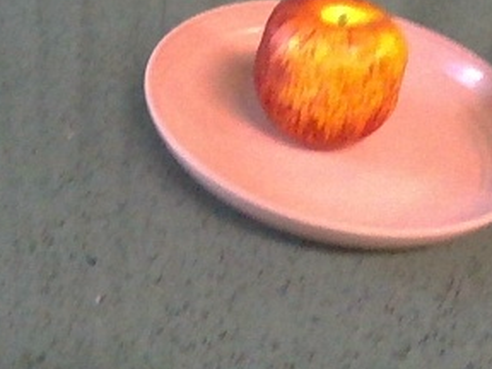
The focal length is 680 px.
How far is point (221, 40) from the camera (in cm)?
38.2
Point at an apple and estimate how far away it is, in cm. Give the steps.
Pixel: (333, 52)
Edge pixels: (256, 52), (399, 88)
Size in the image = √((399 - 256)² + (88 - 52)²) = 147 px
Physical size ≈ 6.7 cm
Distance from the camera = focal length · physical size / size in the image = 680 · 6.7 / 147 = 31.0 cm
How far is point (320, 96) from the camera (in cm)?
30.2
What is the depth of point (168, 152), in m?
0.33
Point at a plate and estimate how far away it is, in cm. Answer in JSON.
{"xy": [455, 159], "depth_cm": 33.6}
